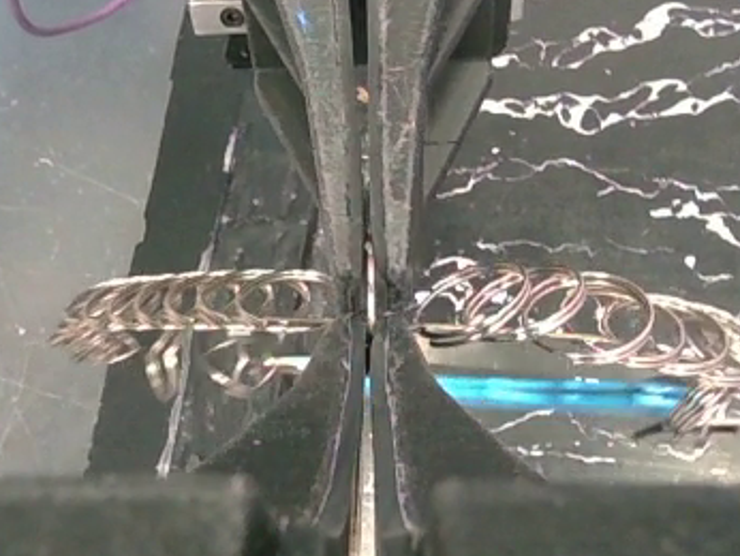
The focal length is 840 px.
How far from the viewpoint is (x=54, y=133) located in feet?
2.011

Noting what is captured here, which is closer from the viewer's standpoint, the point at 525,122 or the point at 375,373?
the point at 375,373

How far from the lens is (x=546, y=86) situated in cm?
52.3

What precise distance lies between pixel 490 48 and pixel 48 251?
47.0 centimetres

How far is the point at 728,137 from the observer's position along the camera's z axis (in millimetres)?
484

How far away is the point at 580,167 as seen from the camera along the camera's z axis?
19.75 inches

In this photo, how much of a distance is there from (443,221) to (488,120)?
7.2cm

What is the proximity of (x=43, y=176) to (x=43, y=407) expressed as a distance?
0.168 m

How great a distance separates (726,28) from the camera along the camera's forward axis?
0.504 m

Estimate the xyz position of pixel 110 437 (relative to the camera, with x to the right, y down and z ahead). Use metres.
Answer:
(-0.161, 0.098, 0.529)

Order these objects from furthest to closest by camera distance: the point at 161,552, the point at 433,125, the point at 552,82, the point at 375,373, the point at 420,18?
the point at 552,82
the point at 433,125
the point at 420,18
the point at 375,373
the point at 161,552

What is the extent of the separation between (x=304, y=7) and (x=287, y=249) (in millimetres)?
402

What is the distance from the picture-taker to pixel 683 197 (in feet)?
1.578

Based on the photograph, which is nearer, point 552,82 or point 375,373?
point 375,373

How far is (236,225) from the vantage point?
0.553m

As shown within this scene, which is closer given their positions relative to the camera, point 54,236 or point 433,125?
point 433,125

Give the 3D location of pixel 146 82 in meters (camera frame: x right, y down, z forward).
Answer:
(-0.163, -0.143, 0.605)

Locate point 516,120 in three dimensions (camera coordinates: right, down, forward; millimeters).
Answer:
(92, -99, 521)

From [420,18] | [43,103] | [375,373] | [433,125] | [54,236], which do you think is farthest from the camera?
[43,103]

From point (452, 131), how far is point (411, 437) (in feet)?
0.335

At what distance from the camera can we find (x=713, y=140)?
0.486 meters

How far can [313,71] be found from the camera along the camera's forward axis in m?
0.141

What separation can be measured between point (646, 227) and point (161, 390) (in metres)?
0.308
